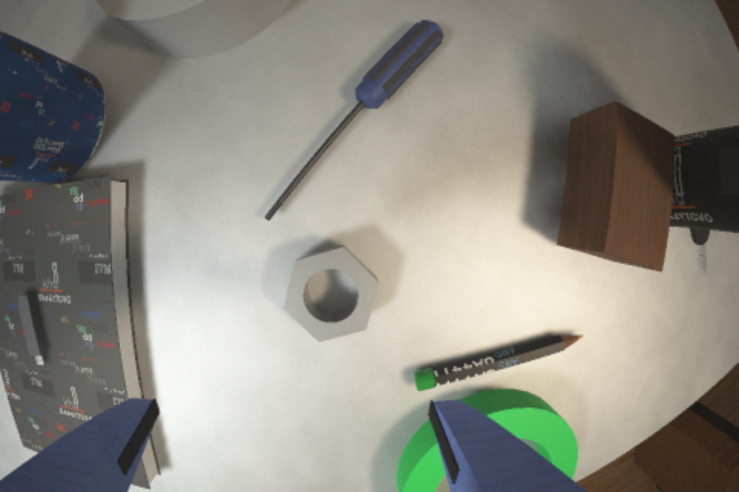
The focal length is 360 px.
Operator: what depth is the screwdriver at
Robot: about 5.7 inches
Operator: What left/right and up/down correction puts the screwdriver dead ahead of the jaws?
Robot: right 1.3 inches and up 3.7 inches
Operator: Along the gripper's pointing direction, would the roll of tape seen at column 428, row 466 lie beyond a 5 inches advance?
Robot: no
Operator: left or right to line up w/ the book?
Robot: left
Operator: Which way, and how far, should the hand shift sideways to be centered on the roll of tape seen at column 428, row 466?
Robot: right 2.5 inches
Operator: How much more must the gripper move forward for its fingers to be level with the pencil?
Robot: about 3.0 inches
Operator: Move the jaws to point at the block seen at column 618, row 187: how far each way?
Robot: right 5.5 inches and up 2.3 inches
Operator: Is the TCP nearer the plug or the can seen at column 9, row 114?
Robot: the can
